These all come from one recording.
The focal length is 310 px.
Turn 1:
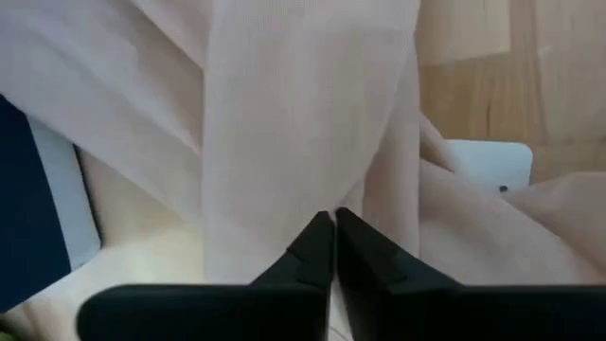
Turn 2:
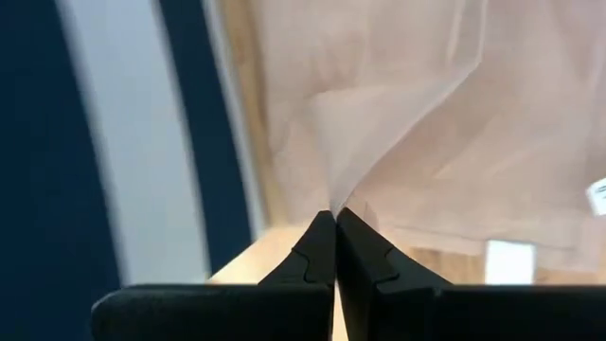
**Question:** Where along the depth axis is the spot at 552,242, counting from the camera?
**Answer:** about 19.8 cm

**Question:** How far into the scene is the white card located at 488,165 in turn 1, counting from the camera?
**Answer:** about 11.8 cm

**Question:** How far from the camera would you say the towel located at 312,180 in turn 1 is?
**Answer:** about 13.4 cm

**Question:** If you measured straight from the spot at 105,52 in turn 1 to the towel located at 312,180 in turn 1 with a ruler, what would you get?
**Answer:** about 13.2 cm

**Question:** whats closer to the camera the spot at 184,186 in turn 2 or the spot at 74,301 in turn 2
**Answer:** the spot at 74,301 in turn 2

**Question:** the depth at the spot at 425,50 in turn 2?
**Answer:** about 21.8 cm

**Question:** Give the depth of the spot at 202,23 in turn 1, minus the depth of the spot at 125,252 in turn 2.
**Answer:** -3.3 cm

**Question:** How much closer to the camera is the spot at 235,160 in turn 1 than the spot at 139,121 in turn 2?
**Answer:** 4.4 cm

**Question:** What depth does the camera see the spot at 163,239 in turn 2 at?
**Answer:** about 20.1 cm

